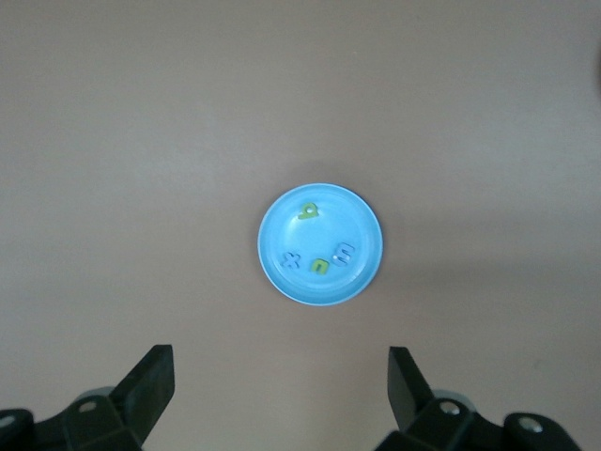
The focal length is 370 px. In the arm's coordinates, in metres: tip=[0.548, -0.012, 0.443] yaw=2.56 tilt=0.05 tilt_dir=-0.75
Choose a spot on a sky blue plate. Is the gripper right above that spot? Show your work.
Sky blue plate: at (320, 232)
Going straight down, the gripper lands at: (311, 245)
Gap right in the picture ≈ 0.016 m
Gap up in the picture ≈ 0.021 m
Picture right, in the arm's axes = (cos(yaw), sin(yaw)) = (cos(2.56), sin(2.56)) = (-0.836, 0.549)
Picture up, in the arm's axes = (-sin(yaw), cos(yaw)) = (-0.549, -0.836)
Move = gap right · picture right + gap up · picture up = 0.016 · (-0.836, 0.549) + 0.021 · (-0.549, -0.836) = (-0.025, -0.009) m
New position = tip + move = (0.548, -0.012) + (-0.025, -0.009) = (0.523, -0.021) m
Length of the move = √((-0.025)² + (-0.009)²) = 0.027 m
Lined up (within 0.02 m)? 0.027 ≥ 0.02, so no
